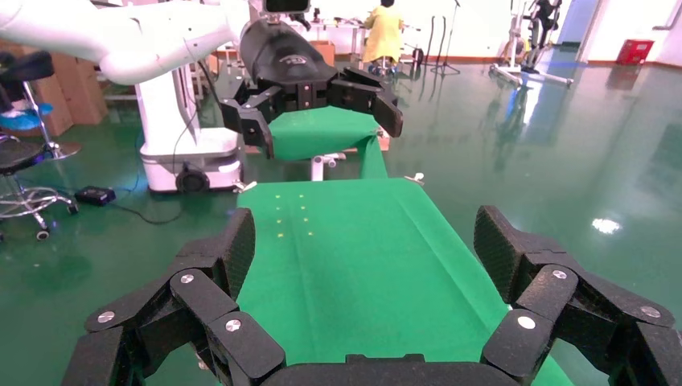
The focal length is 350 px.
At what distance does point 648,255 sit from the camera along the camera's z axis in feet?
6.185

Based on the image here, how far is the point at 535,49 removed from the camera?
460.5 centimetres

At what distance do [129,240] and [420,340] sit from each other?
5.940 ft

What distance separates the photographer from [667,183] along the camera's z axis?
2.495 metres

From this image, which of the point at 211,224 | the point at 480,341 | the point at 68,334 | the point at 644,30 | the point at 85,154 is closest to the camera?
the point at 480,341

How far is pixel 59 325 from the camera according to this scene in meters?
1.440

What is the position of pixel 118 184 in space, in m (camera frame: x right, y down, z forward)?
(-1.534, -0.084, 2.378)

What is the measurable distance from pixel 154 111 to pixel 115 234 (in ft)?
2.354

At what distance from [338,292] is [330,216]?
0.268 metres

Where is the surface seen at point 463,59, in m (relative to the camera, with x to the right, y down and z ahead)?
(1.823, -2.076, 5.289)

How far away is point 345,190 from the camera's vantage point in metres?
1.058

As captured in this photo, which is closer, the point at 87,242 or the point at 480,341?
the point at 480,341

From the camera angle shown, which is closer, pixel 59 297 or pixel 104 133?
pixel 59 297

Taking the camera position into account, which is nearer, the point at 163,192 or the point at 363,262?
the point at 363,262

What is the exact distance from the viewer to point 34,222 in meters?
2.019

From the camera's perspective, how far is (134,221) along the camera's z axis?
2021 millimetres

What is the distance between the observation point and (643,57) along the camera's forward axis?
206.74 inches

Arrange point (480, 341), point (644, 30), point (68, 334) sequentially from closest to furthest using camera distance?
point (480, 341) < point (68, 334) < point (644, 30)

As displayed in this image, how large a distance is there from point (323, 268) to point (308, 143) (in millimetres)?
899

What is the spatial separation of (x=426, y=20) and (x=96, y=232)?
4787 millimetres

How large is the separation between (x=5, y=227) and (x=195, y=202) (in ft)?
3.396

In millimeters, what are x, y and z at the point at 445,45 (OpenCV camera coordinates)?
(1515, -2238, 5156)

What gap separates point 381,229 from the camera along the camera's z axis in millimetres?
902
